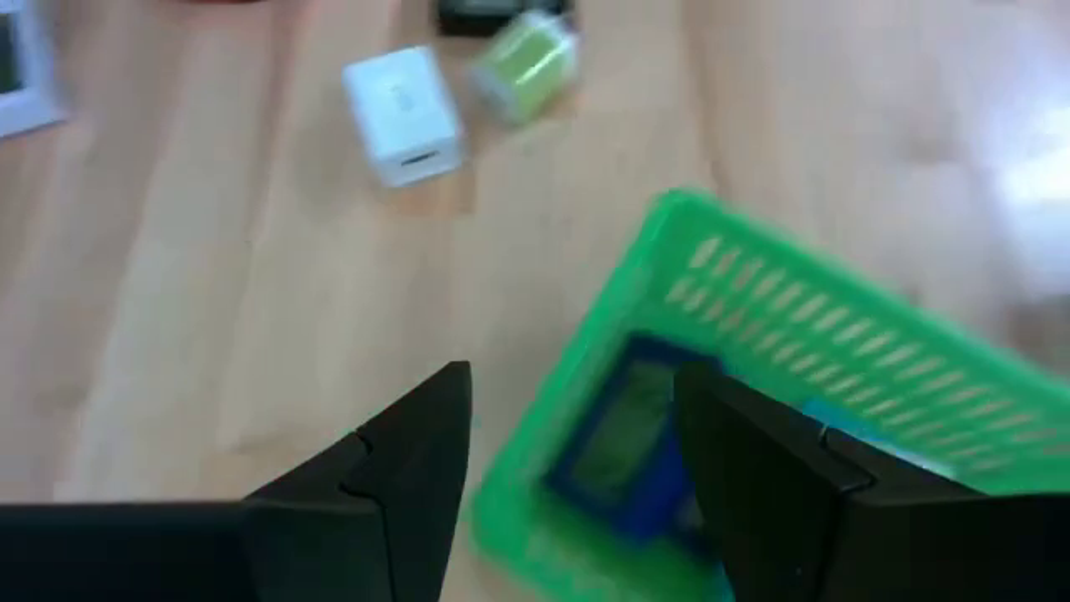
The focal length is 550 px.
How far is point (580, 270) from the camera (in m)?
0.214
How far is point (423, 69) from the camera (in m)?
0.215
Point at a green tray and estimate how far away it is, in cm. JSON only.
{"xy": [719, 286], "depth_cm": 17.8}
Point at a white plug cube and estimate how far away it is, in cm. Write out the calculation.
Location: (403, 107)
Edges: (385, 55), (426, 175)
Size in pixels = √((426 - 385)² + (175 - 55)²) = 127 px
True size ≈ 5.0 cm
Depth = focal length × true size / size in pixels = 550 × 5.0 / 127 = 21.7 cm
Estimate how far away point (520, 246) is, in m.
0.217
